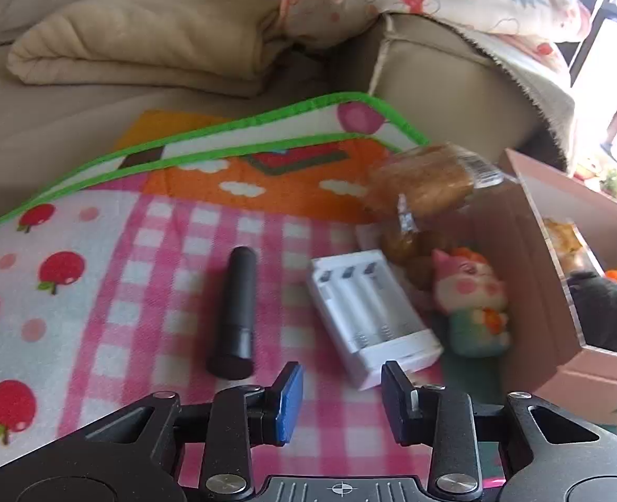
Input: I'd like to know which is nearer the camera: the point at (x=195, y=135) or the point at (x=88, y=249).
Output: The point at (x=88, y=249)
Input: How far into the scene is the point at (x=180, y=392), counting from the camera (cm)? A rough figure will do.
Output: 17 cm
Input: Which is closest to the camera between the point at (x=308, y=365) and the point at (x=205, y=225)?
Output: The point at (x=308, y=365)
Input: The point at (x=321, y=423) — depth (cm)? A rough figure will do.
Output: 17 cm
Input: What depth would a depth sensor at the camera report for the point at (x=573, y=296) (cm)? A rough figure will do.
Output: 18 cm
